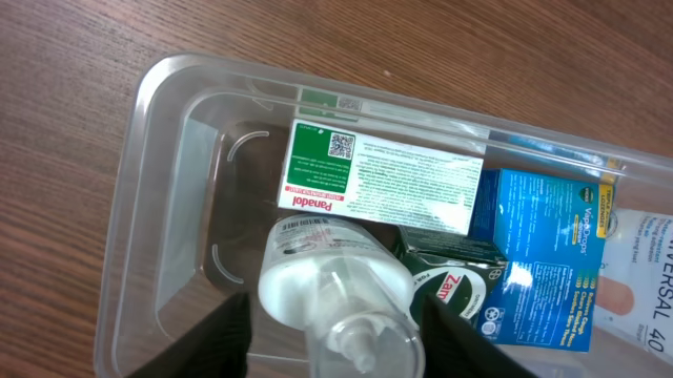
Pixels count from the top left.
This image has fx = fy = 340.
What's the lateral misalignment of the container at pixel [192, 134] relative to the jaws? No need to be exact. Spell it out.
seven centimetres to the left
Sideways adjustment for the blue box at pixel [541, 215]? No need to be exact. Spell it out.
thirteen centimetres to the right
Can you tell me the distance from the gripper's fingers to the bottle at pixel [334, 282]? No need to be exact. Spell it out.
two centimetres
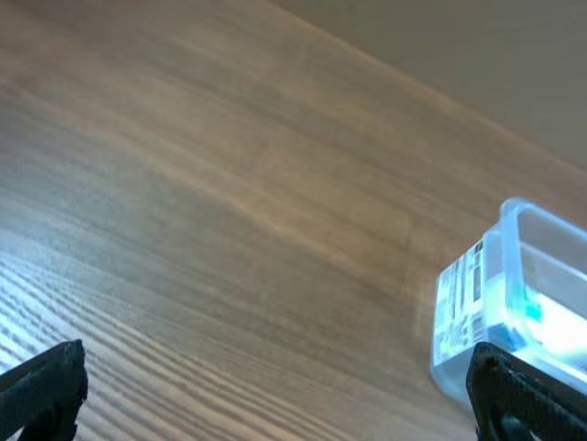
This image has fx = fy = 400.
What's the lateral misalignment of the container at pixel [549, 294] relative to the jaws? No need to be exact. Spell it out.
twenty-three centimetres to the right
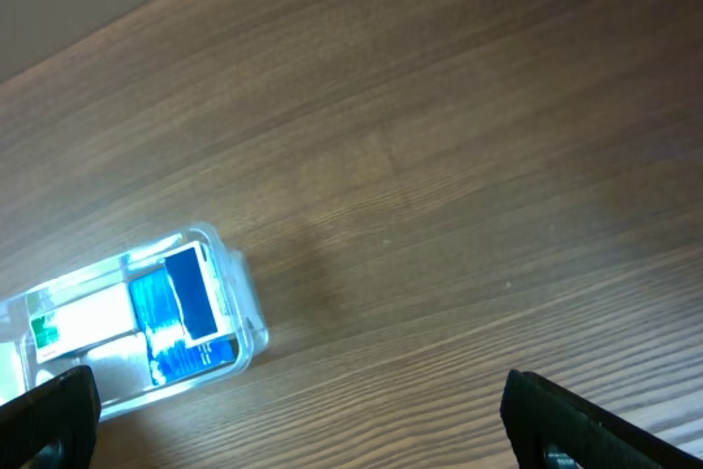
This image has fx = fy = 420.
What's the lateral misalignment of the container at pixel [151, 317] relative to the jaws? No need to be exact. Spell it out.
sixteen centimetres to the left
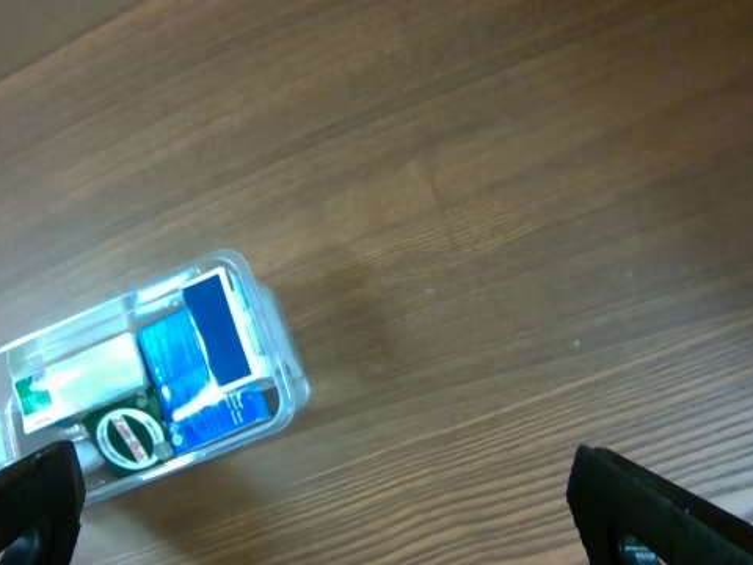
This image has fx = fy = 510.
What's the lateral misalignment of the container at pixel [101, 383] relative to the jaws? No need to be exact. Spell it out.
twenty-one centimetres to the left
